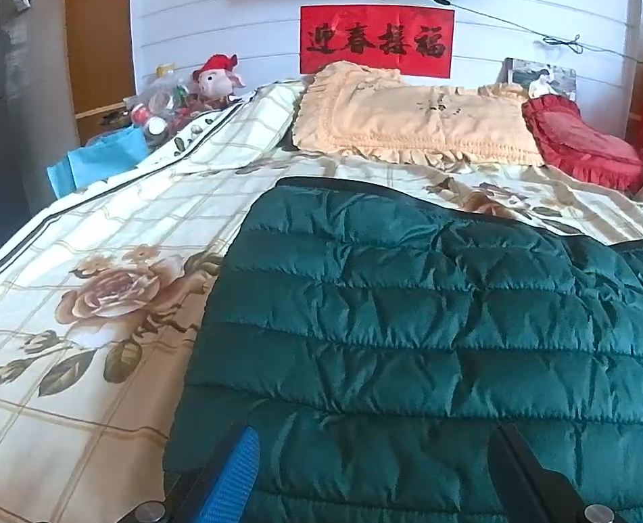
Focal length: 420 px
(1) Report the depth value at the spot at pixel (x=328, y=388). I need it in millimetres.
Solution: 197
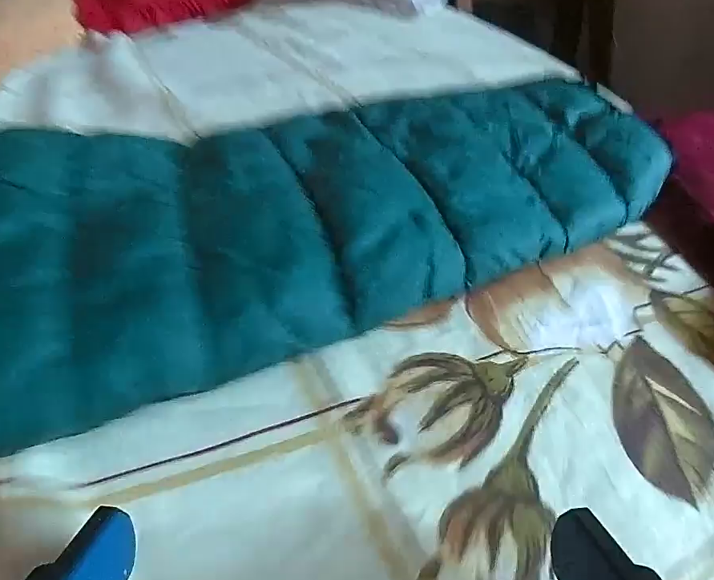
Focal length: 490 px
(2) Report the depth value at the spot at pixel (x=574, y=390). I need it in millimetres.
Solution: 196
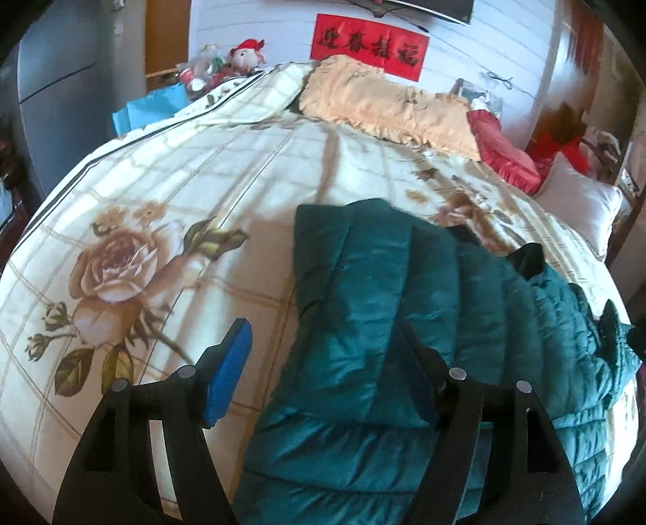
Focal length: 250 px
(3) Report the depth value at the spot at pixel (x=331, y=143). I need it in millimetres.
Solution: 464
